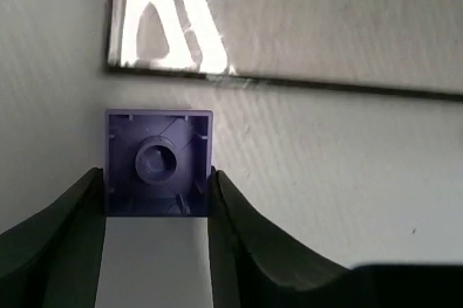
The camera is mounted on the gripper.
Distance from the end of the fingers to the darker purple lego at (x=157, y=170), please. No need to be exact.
1 centimeter
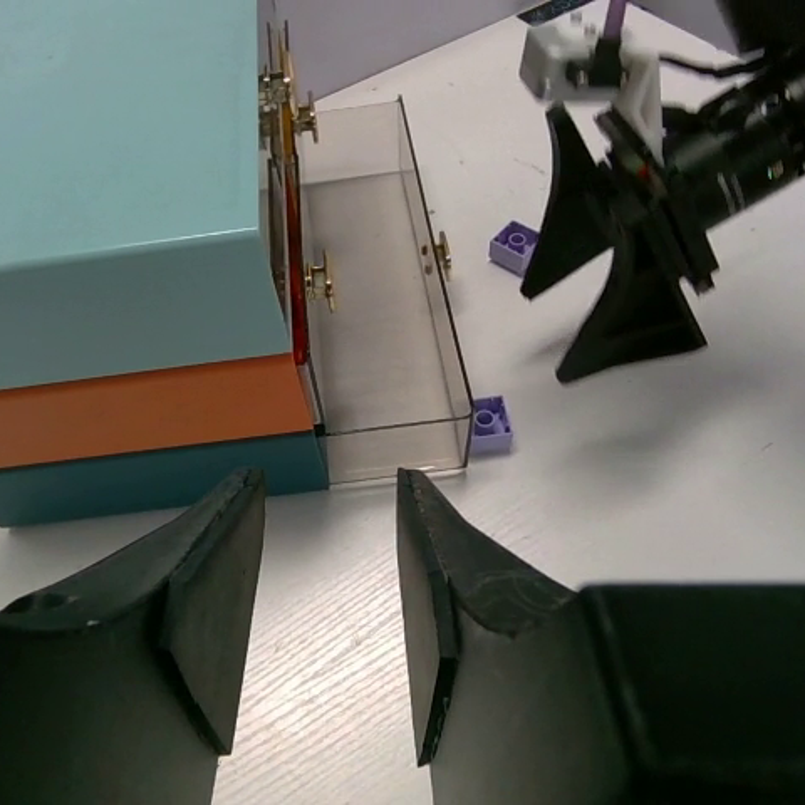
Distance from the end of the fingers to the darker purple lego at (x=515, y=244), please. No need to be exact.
43 centimeters
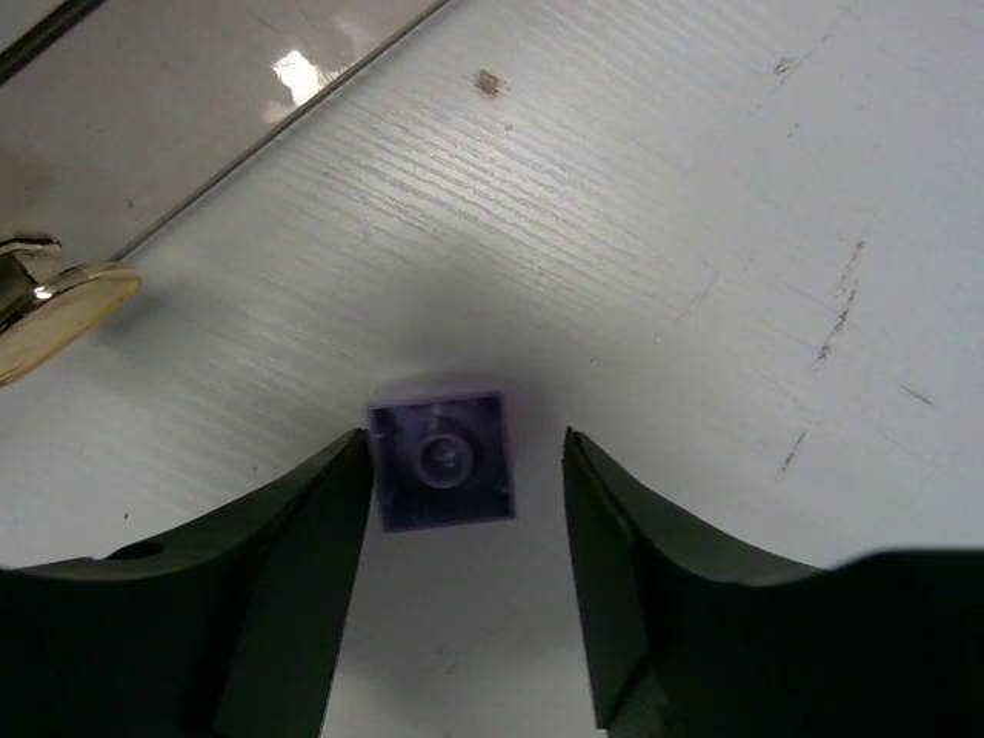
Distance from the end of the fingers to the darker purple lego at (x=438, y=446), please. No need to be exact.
1 centimeter
